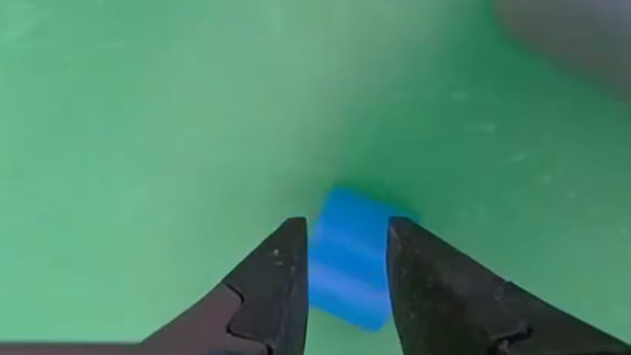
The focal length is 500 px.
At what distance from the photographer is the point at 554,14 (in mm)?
142

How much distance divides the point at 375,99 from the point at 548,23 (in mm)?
53

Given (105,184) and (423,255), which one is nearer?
(423,255)

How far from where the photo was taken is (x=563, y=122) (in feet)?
0.478

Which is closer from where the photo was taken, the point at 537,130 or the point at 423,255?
the point at 423,255

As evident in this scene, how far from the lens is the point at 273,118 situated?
153mm

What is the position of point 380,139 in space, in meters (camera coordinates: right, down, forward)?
(0.019, -0.011, 0.151)

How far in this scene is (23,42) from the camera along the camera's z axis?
0.159 metres

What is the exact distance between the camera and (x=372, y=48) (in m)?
0.149

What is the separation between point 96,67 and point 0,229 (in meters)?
0.065

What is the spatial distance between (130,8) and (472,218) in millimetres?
124

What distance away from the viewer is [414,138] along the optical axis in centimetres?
15.0

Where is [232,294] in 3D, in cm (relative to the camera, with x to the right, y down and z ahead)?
(-1.2, 1.7, 7.2)

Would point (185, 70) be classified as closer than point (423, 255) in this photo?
No

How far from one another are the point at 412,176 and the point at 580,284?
0.059 metres

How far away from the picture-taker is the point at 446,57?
0.482 ft

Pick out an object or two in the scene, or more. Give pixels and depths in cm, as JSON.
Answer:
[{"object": "small blue block", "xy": [349, 255], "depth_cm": 13.8}]

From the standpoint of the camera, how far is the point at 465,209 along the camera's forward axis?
151mm
